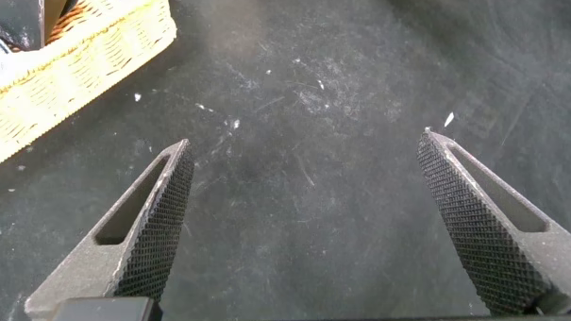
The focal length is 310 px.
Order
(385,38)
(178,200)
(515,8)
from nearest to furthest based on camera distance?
1. (178,200)
2. (385,38)
3. (515,8)

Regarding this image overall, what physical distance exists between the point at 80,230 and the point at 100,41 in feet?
0.472

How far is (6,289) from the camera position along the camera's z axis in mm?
203

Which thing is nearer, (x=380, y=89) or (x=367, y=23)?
(x=380, y=89)

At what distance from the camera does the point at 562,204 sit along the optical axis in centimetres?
33.0

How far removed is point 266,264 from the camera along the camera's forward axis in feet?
0.804

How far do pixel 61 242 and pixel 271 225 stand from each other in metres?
0.156

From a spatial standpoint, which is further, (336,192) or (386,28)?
(386,28)

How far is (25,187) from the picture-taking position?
226mm

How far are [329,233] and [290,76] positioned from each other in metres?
0.159

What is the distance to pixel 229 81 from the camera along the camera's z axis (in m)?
0.295

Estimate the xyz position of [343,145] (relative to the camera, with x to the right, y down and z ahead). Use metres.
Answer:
(0.056, -0.014, 0.298)

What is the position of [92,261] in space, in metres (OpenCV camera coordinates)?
(-0.044, 0.023, 0.069)

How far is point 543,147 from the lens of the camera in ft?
1.155

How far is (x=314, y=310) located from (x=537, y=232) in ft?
0.648

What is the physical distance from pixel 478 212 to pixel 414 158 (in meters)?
0.238

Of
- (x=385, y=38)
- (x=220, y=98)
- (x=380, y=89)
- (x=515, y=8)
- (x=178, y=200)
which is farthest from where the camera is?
(x=515, y=8)

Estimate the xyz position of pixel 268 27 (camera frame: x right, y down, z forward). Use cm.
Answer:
(-1.8, -14.4, 32.7)

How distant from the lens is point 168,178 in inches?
3.73

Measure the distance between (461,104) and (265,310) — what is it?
0.304m

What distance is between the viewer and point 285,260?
25.0 cm

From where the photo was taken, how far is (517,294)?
7.3 centimetres

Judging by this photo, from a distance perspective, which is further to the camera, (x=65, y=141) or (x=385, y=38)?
(x=385, y=38)
